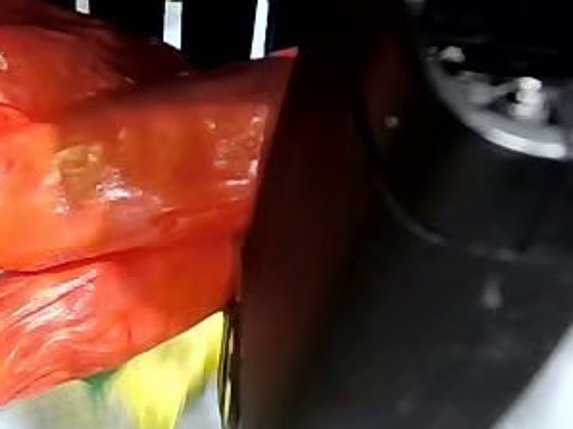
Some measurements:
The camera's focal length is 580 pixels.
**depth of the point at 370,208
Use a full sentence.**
The point at 370,208 sits 5.2 cm from the camera.

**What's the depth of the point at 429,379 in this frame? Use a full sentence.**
From the lens, the point at 429,379 is about 6.4 cm away.

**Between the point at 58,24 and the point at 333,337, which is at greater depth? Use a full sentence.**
Seen from the camera, of the point at 58,24 and the point at 333,337 the further one is the point at 58,24.

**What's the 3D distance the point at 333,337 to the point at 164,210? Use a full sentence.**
The point at 164,210 lies at a distance from the point at 333,337 of about 3.0 cm.

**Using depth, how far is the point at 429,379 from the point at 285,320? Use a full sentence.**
The estimated distance from the point at 285,320 to the point at 429,379 is 1.5 cm.

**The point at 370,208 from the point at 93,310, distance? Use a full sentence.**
The Euclidean distance from the point at 370,208 to the point at 93,310 measures 5.0 cm.

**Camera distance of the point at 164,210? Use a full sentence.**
The point at 164,210 has a depth from the camera of 7.9 cm.

